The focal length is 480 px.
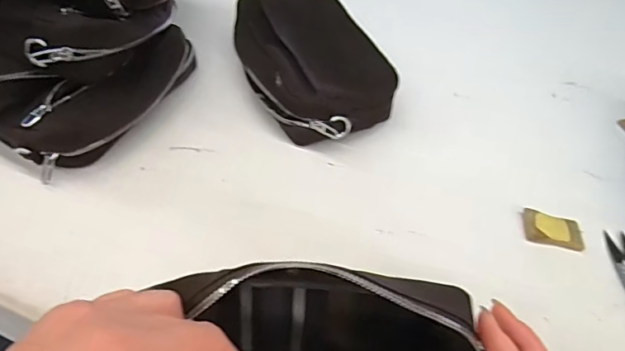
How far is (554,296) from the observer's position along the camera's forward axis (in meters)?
0.394

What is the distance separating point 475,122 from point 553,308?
0.205m

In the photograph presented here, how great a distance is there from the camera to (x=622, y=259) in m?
0.420

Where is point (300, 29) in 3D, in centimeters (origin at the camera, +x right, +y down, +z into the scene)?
(-1.2, -15.3, 49.6)

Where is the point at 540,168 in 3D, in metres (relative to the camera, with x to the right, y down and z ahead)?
(0.224, -0.007, 0.480)

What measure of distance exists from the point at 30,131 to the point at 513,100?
0.482 metres

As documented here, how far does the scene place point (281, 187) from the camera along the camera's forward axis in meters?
0.427

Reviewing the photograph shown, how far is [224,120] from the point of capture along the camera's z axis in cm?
47.6

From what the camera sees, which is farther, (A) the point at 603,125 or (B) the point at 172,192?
(A) the point at 603,125

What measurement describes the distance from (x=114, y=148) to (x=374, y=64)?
0.853 ft

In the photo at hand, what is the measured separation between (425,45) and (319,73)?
225 millimetres

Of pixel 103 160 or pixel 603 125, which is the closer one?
pixel 103 160

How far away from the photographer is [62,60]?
38.1 cm

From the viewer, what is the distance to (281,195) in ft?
1.380

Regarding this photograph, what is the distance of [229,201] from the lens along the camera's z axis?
40.7cm

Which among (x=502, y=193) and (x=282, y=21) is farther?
(x=282, y=21)

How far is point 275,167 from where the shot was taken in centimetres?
44.5

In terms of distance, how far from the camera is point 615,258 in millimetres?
420

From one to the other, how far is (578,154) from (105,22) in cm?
47.4

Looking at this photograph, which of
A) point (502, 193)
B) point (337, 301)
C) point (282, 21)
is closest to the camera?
point (337, 301)

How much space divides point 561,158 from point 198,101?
37.4 cm

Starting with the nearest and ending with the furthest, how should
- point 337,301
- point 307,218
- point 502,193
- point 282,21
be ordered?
point 337,301, point 307,218, point 502,193, point 282,21

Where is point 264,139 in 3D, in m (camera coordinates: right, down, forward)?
(-0.047, -0.036, 0.467)
